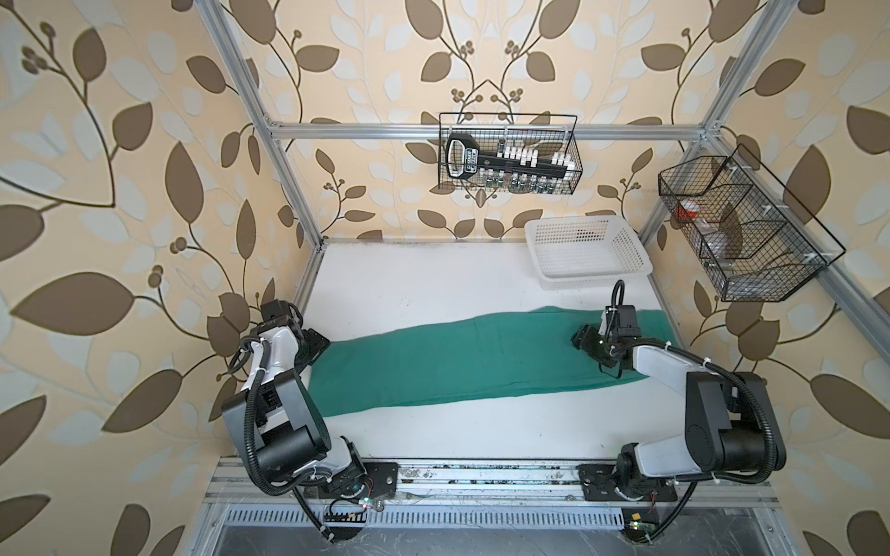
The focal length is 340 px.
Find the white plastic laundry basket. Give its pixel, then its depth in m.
(567, 252), 1.195 m
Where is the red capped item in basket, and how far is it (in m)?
(686, 208), 0.890 m
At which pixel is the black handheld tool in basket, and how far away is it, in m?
(464, 157), 0.860 m
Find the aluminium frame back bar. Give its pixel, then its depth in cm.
(280, 131), 92.8 cm
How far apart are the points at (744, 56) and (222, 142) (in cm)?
122.6
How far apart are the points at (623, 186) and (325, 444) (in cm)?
107.6
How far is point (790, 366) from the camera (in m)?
0.716
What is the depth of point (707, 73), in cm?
83.7
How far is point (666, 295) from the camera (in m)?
1.144
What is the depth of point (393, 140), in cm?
97.8
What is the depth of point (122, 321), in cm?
55.8
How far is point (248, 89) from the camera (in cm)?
84.2
